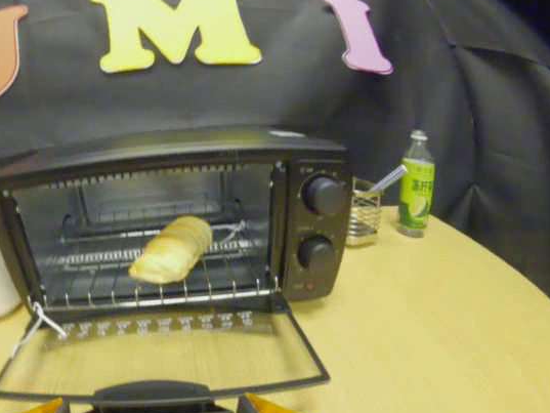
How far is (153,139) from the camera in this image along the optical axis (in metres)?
0.331

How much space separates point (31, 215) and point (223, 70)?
548mm

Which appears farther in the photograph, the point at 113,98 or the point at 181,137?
the point at 113,98

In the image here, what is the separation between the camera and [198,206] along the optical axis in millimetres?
489

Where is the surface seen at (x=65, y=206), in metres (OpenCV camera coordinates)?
(-0.263, -0.011, 0.370)

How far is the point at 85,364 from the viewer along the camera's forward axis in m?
0.226

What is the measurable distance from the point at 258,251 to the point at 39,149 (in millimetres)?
520

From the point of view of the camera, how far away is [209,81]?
2.158 feet

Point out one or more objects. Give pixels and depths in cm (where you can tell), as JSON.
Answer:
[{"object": "green bottle", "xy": [417, 184], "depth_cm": 53.5}, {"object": "toaster oven", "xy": [169, 214]}, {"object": "small wire holder", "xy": [362, 212]}, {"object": "wire rack", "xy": [155, 294]}, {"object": "round wooden table", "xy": [451, 352]}]

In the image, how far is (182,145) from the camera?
27.8 cm

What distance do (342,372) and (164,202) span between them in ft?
1.171

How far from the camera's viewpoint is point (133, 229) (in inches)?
17.19

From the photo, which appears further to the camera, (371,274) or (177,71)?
(177,71)

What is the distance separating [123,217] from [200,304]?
233mm

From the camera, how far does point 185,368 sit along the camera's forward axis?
240 millimetres

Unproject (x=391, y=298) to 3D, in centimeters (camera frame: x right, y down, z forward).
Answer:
(14.5, 11.1, 36.9)

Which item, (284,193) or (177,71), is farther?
(177,71)

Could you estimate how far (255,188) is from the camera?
35.2cm
